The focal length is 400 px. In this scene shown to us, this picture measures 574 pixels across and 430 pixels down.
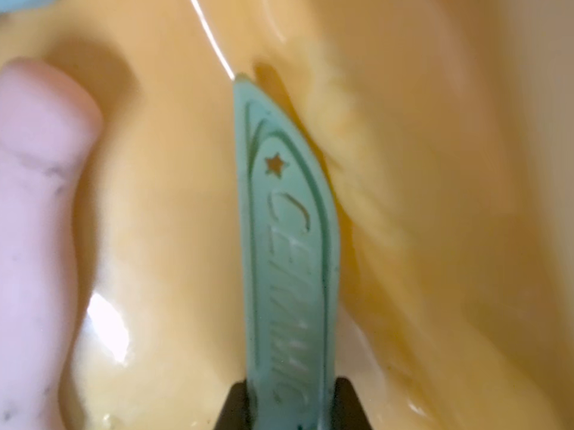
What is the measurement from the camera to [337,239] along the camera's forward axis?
79 mm

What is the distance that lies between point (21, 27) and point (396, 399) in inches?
4.41

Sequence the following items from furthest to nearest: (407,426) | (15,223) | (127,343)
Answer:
(407,426) > (127,343) > (15,223)

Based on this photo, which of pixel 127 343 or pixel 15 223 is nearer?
pixel 15 223

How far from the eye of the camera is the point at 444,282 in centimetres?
9.6

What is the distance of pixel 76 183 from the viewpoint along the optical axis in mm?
71

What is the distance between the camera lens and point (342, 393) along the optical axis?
0.297 feet

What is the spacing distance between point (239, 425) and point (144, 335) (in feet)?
0.089

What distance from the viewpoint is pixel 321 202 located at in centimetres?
7.6

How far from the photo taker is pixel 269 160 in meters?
0.073

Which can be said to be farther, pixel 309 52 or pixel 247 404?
pixel 247 404

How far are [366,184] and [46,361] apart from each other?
0.071 m

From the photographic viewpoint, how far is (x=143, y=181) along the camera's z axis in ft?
0.255

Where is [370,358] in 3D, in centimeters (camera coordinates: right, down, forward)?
(2.0, 3.2, 10.2)

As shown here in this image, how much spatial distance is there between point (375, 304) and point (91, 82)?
0.074 metres

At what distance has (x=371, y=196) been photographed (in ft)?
0.276

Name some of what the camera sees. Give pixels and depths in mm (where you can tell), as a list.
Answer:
- fruit knife (289,230): 77 mm
- yellow storage box (459,105)

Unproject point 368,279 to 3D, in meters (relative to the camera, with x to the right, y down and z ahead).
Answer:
(0.018, 0.013, 0.093)
